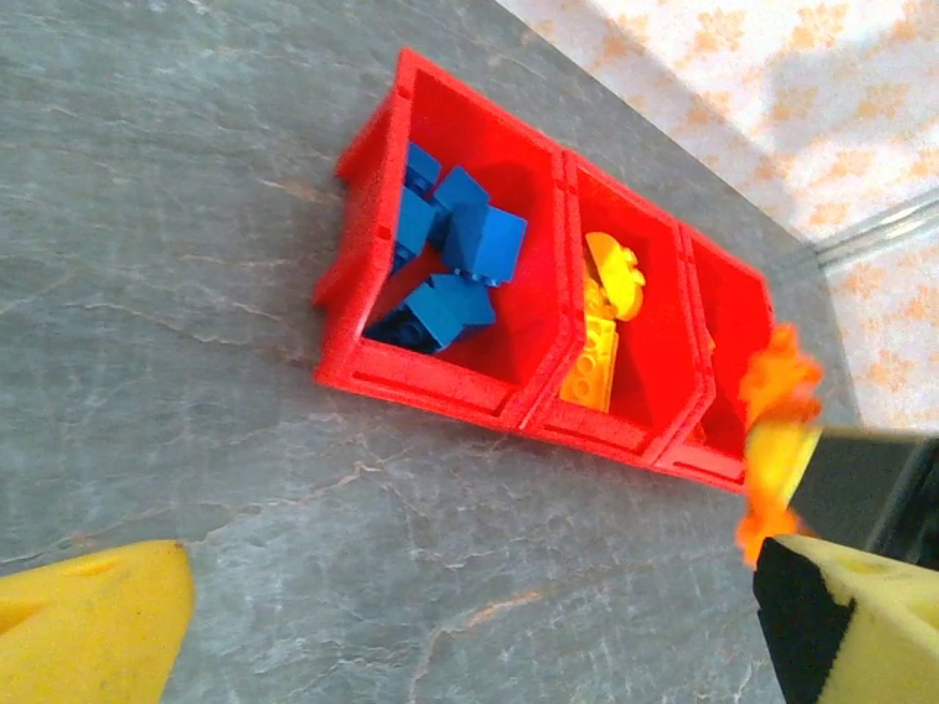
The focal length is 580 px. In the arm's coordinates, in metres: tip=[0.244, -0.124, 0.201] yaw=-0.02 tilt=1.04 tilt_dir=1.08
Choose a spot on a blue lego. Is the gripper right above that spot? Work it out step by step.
Blue lego: pixel (415, 216)
Where the gripper would land: (183, 595)
Offset right in the picture: about 0.080 m
Offset up in the picture: about 0.203 m
Picture right, in the arm's axes = (cos(yaw), sin(yaw)) = (cos(-0.02), sin(-0.02)) = (1.000, -0.020)
Picture up, in the arm's axes = (-sin(yaw), cos(yaw)) = (0.020, 1.000)
Move = offset right * picture right + offset up * picture up = 0.080 * (1.000, -0.020) + 0.203 * (0.020, 1.000) = (0.084, 0.201) m
Goal = tip + move = (0.244, -0.124) + (0.084, 0.201) = (0.328, 0.077) m
Distance to move = sqrt(0.084^2 + 0.201^2) = 0.218 m
Lined up (within 0.02 m)? 0.218 >= 0.02, so no
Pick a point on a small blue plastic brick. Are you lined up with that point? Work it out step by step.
Small blue plastic brick: pixel (484, 238)
Where the gripper would land: (183, 595)
Offset right in the picture: about 0.111 m
Offset up in the picture: about 0.187 m
Picture right, in the arm's axes = (cos(yaw), sin(yaw)) = (cos(-0.02), sin(-0.02)) = (1.000, -0.020)
Picture up, in the arm's axes = (-sin(yaw), cos(yaw)) = (0.020, 1.000)
Move = offset right * picture right + offset up * picture up = 0.111 * (1.000, -0.020) + 0.187 * (0.020, 1.000) = (0.115, 0.185) m
Goal = tip + move = (0.244, -0.124) + (0.115, 0.185) = (0.359, 0.061) m
Distance to move = sqrt(0.115^2 + 0.185^2) = 0.218 m
Lined up (within 0.02 m)? 0.218 >= 0.02, so no
